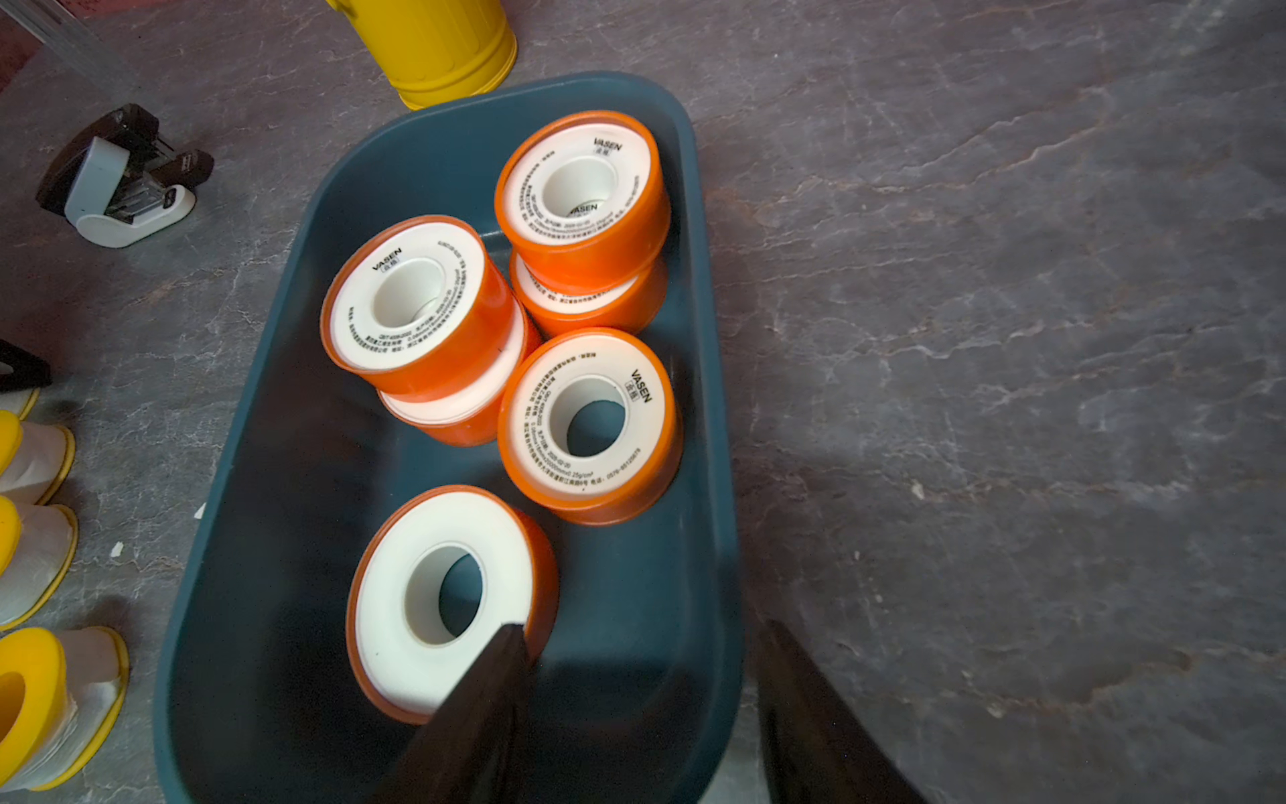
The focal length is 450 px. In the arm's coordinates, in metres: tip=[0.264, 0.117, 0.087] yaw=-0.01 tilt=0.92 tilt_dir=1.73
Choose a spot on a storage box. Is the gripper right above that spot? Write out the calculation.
Storage box: pixel (292, 452)
Spot straight below the gripper: (680, 640)
Offset right in the image: about -0.137 m
Offset up in the image: about 0.057 m
Image right, in the arm's axes = (cos(yaw), sin(yaw)) = (cos(-0.01), sin(-0.01)) = (1.000, -0.010)
Image up, in the arm's axes = (-sin(yaw), cos(yaw)) = (0.010, 1.000)
Move = offset right * image right + offset up * image up = -0.137 * (1.000, -0.010) + 0.057 * (0.010, 1.000) = (-0.136, 0.058) m
Target = tip + move = (0.264, 0.117) + (-0.136, 0.058) = (0.128, 0.175) m
Distance to move = sqrt((-0.136)^2 + 0.058^2) = 0.148 m
Lined up (within 0.02 m)? 0.148 >= 0.02, so no
